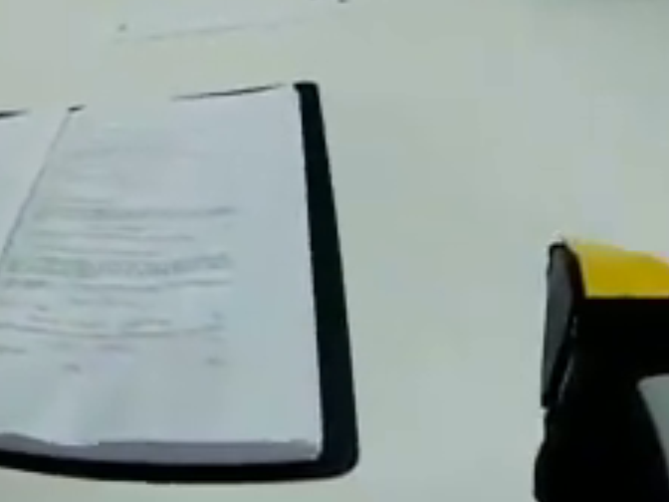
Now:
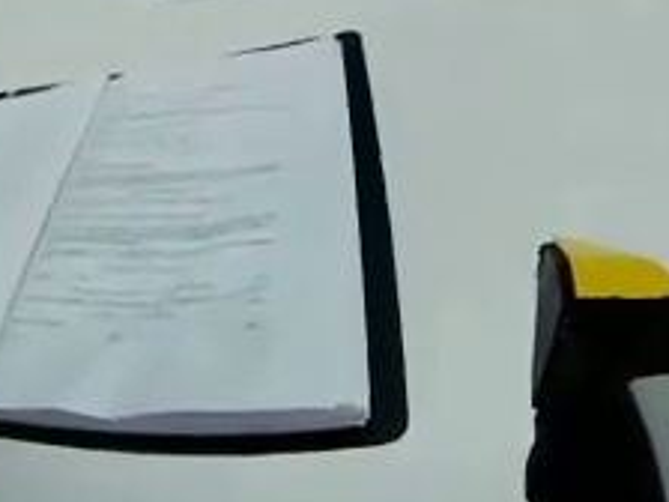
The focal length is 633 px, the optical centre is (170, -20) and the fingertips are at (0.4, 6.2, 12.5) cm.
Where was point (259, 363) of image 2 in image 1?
[216, 398]
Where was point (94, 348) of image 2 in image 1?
[54, 376]
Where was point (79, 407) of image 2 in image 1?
[38, 433]
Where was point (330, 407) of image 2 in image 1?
[283, 441]
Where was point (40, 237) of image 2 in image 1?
out of view
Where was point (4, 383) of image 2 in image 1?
out of view
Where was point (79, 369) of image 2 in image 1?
[39, 395]
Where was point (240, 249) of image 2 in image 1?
[198, 288]
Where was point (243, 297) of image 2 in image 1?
[201, 334]
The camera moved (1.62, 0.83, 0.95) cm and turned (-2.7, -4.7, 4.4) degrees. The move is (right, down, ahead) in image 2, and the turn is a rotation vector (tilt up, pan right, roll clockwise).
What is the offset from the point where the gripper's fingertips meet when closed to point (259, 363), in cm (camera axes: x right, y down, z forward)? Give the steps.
Match in image 1: (216, 398)
Lens distortion: large, but it mostly cancels out here
With the camera's turn undone = (216, 398) rotated by (2.7, 4.7, -4.4) degrees = (297, 354)
Parallax in x = 297 - 259 = 38 px
Pixels from centre = 297 - 170 = 127 px
Depth = (focal length · move right - pixels from centre · move ahead) / parallax = (633 · 1.62 - 127 · 0.95) / 38 = (1025.46 - 120.65) / 38 = 904.81 / 38 = 23.8 cm
Right of the camera ≈ 3.9 cm
Down from the camera ≈ 16.7 cm
From the fingertips = (right, down, depth) - fingertips = (3.9, 16.7, 23.8) - (0.4, 6.2, 12.5) = (3.5, 10.5, 11.3) cm
Between the fingers? no
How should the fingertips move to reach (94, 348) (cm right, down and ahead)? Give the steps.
Match in image 1: (54, 376)
Lens distortion: too large to triangulate
Depth by eye ≈ 26.6 cm
Right of the camera ≈ -3.7 cm
Down from the camera ≈ 17.6 cm
From the fingertips = (right, down, depth) - fingertips = (-3.7, 17.6, 26.6) - (0.4, 6.2, 12.5) = (-4.1, 11.4, 14.1) cm
Between the fingers? no
